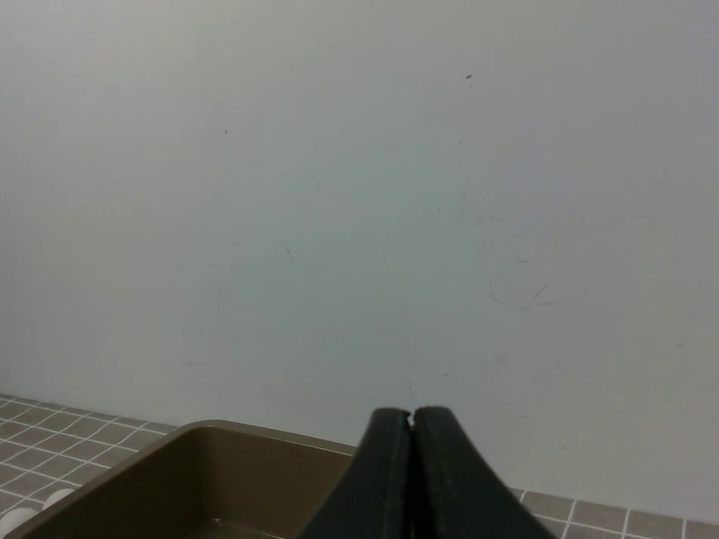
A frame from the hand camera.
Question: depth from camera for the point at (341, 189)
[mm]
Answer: About 658 mm.

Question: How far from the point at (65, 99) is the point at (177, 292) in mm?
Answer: About 249 mm.

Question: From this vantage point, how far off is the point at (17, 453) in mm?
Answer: About 852 mm.

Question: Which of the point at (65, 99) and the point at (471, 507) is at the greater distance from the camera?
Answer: The point at (65, 99).

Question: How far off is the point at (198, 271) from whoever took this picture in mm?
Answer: About 773 mm.

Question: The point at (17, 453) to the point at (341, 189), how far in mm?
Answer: About 538 mm.

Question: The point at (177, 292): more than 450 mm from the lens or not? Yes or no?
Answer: Yes.

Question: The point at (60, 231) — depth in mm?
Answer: About 857 mm.

